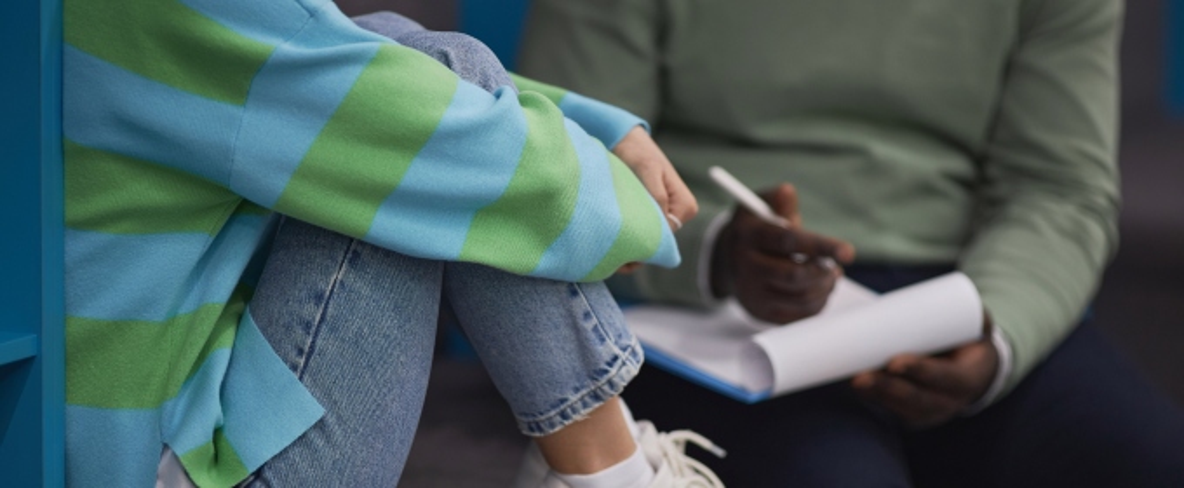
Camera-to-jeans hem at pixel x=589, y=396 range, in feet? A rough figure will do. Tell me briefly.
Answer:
Roughly 4 ft.
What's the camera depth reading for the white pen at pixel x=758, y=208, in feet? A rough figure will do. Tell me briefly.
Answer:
Close to 6 ft.
